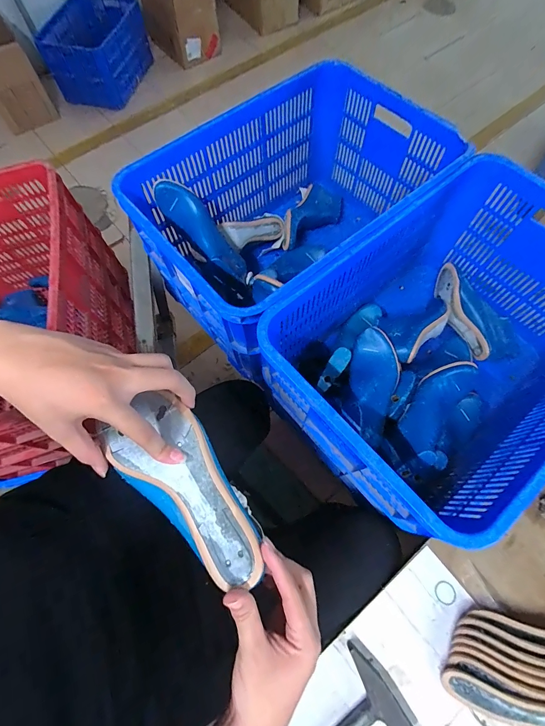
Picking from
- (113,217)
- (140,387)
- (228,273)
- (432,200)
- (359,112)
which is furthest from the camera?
(113,217)

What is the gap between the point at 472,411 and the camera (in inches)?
28.70

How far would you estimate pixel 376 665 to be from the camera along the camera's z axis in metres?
0.459

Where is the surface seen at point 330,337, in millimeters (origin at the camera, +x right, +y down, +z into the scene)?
(144, -63, 820)

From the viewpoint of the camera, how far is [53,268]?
64.4 cm

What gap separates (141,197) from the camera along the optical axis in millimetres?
699

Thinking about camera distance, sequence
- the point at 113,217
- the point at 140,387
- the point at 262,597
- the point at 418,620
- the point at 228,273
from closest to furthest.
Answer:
1. the point at 140,387
2. the point at 262,597
3. the point at 418,620
4. the point at 228,273
5. the point at 113,217

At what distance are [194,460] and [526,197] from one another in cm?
78.1

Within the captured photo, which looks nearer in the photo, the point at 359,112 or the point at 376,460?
the point at 376,460

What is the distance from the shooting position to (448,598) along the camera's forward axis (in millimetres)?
489

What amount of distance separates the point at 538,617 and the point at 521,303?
2.060 ft

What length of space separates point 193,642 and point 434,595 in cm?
35.3

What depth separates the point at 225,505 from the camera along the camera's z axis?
0.330 metres

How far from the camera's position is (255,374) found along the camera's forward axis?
789 mm

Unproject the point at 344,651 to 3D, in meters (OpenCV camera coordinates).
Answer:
(0.102, 0.410, 0.465)

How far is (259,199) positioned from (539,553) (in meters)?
0.987

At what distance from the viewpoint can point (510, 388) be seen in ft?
2.585

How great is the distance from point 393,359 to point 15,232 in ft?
3.427

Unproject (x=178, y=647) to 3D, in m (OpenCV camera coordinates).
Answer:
(-0.123, 0.374, 0.428)

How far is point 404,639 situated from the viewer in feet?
1.537

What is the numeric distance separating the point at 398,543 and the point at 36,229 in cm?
116.0

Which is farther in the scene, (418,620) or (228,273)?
(228,273)

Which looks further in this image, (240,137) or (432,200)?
(240,137)
